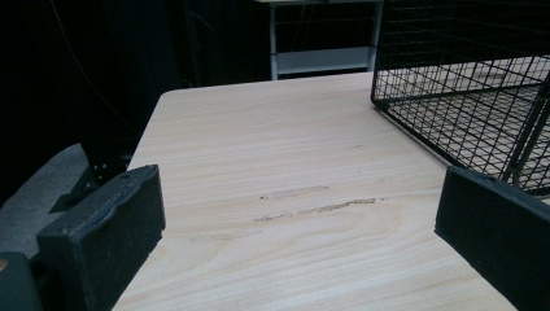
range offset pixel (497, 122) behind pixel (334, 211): 11.3 cm
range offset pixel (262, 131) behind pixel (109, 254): 26.9 cm
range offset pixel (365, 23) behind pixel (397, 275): 159.8 cm
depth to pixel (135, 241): 6.9 cm
